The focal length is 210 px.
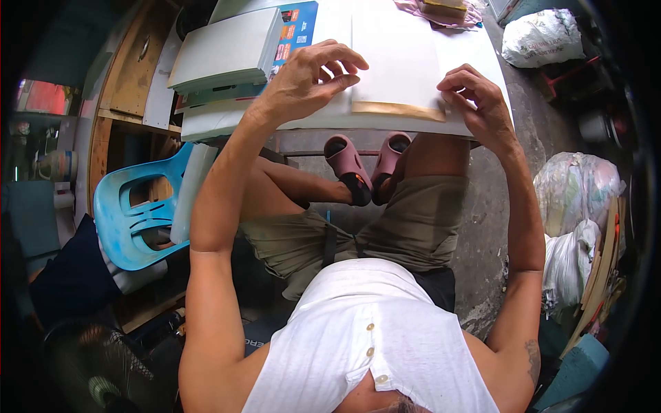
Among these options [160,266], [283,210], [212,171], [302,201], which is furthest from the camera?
[160,266]

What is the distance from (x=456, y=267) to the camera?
97.5 centimetres

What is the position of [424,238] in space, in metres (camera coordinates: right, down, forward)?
(0.211, 0.080, 0.401)

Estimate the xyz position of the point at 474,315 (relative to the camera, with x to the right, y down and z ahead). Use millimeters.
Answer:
(1003, 765, 972)

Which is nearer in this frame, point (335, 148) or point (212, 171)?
point (212, 171)

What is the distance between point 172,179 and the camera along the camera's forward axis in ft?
2.265

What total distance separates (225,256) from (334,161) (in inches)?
21.71

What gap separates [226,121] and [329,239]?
331mm

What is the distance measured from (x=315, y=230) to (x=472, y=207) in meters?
0.922

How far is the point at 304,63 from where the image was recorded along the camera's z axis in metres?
0.187

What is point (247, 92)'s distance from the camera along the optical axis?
0.296 metres

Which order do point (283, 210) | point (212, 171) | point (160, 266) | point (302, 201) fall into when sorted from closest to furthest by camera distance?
point (212, 171) < point (283, 210) < point (302, 201) < point (160, 266)

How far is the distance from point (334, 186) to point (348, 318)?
1.510 ft

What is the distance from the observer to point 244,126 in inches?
8.57

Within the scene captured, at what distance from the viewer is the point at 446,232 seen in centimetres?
38.3

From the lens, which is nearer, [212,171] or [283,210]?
[212,171]

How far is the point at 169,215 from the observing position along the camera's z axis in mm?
675

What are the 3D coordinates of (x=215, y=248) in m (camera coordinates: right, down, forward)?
(-0.157, 0.070, 0.274)

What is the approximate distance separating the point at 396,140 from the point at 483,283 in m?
1.070

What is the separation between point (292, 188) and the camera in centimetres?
56.1

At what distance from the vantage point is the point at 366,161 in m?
1.016

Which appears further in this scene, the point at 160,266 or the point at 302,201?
the point at 160,266

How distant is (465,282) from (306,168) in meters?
1.143
